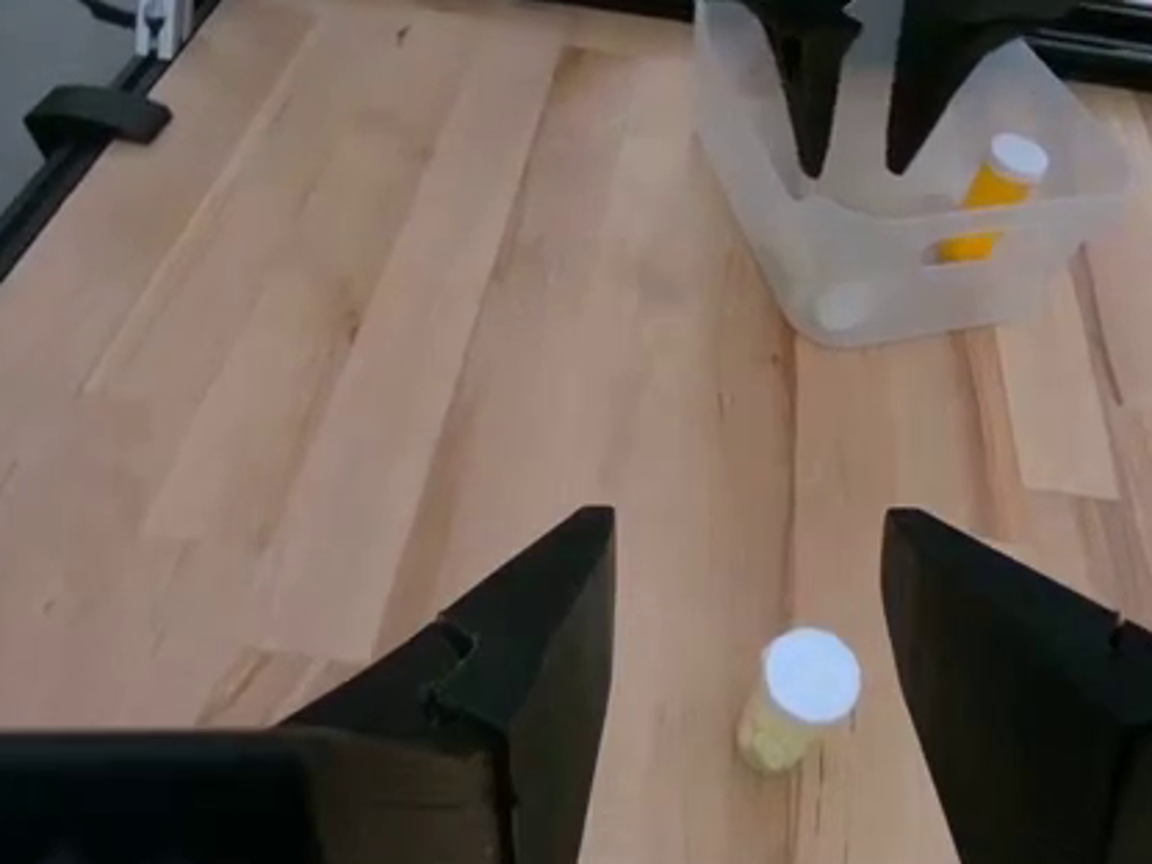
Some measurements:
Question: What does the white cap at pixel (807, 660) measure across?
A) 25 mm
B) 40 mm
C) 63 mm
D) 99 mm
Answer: A) 25 mm

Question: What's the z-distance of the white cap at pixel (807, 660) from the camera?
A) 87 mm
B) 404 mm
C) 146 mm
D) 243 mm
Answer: D) 243 mm

